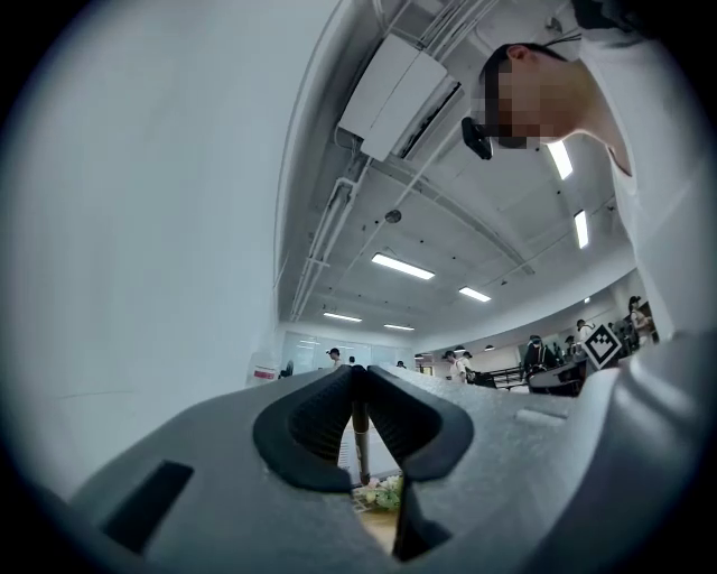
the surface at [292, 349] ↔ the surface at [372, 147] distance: 5.4 m
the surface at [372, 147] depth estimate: 1.3 m
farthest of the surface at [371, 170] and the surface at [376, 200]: the surface at [376, 200]
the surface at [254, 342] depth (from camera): 1.6 m
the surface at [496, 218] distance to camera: 2.5 m
